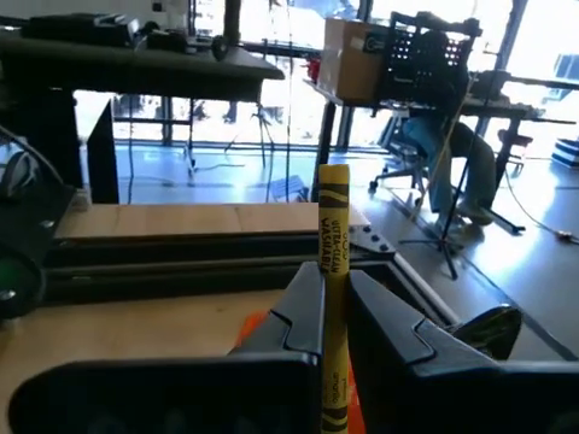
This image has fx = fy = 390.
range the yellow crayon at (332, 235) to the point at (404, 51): 201 centimetres
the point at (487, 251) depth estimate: 233 centimetres
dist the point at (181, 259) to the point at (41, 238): 12 centimetres
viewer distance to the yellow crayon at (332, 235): 10 centimetres
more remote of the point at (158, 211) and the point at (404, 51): The point at (404, 51)
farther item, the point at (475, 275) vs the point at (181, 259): The point at (475, 275)
